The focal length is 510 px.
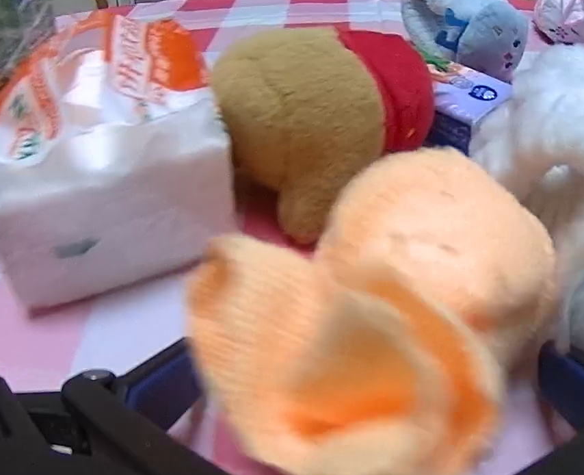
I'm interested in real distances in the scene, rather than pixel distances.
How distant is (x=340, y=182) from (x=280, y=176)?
2.1cm

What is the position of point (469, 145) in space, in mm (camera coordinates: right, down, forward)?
(78, -41, 214)

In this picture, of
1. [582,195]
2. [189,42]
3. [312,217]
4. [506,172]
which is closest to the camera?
[582,195]

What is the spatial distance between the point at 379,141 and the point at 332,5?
0.925ft

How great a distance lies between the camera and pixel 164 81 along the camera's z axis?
6.98 inches

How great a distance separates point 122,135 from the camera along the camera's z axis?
0.15 metres

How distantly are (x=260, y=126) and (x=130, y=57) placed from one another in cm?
6.0

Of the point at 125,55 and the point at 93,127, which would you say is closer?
the point at 93,127

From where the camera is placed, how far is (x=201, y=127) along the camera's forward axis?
0.516 ft

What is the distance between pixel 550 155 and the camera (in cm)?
13.9

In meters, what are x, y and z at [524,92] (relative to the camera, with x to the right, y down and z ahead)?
(0.075, -0.048, 0.151)

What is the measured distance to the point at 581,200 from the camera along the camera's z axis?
135 mm

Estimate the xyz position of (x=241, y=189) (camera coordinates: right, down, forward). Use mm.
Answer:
(-22, -20, 215)

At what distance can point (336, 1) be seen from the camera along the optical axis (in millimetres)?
415

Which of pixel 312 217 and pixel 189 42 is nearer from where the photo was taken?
pixel 312 217

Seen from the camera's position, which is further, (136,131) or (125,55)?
(125,55)

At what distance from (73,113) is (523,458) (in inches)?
6.58

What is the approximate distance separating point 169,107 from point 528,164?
118 mm

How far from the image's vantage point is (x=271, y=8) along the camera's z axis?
1.330 ft

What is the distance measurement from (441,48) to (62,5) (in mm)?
1372

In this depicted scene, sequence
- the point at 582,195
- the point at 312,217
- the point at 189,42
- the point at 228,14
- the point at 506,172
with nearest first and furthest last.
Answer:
the point at 582,195, the point at 506,172, the point at 312,217, the point at 189,42, the point at 228,14

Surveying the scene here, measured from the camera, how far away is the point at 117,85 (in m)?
0.16

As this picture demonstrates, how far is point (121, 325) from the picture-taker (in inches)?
6.64
